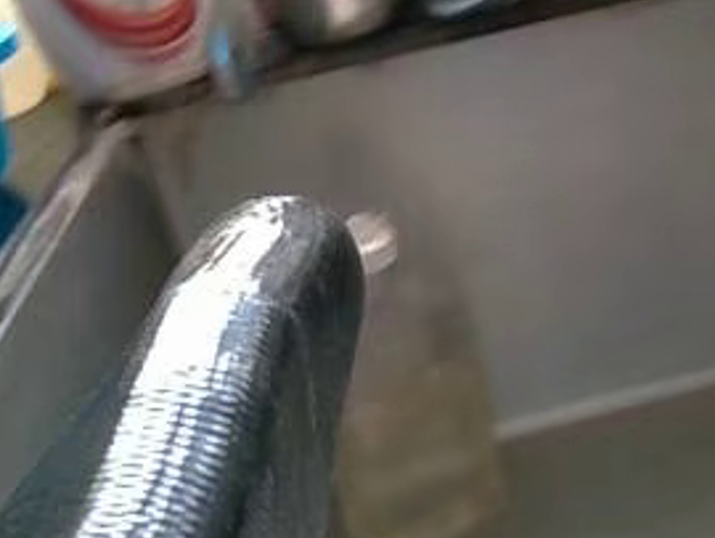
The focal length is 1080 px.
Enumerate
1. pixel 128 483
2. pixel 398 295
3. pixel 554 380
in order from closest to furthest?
pixel 128 483, pixel 398 295, pixel 554 380

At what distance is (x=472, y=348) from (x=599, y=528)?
0.388 feet

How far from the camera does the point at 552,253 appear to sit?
1.872ft

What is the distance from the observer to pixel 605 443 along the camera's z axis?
0.59 m

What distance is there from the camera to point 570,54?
52.3cm

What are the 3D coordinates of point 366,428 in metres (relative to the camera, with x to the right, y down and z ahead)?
(0.006, 0.076, 0.525)

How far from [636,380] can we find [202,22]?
31.0 cm

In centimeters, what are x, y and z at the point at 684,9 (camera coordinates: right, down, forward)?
(16.4, -13.0, 51.3)

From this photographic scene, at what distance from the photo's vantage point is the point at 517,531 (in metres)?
0.55

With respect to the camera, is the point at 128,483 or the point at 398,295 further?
the point at 398,295

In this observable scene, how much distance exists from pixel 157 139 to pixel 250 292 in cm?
46.7

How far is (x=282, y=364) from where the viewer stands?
73mm

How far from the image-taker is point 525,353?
0.60 meters

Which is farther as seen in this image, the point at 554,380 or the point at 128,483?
the point at 554,380

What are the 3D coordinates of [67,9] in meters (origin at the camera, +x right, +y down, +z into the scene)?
(-0.132, -0.120, 0.504)

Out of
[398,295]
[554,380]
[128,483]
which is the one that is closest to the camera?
[128,483]

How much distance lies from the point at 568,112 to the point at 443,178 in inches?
2.86

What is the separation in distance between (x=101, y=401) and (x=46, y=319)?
30.5 centimetres

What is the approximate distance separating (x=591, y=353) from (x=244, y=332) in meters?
0.54

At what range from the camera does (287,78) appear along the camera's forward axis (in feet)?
1.71

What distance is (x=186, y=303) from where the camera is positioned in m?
0.08

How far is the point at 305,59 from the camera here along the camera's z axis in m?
0.52
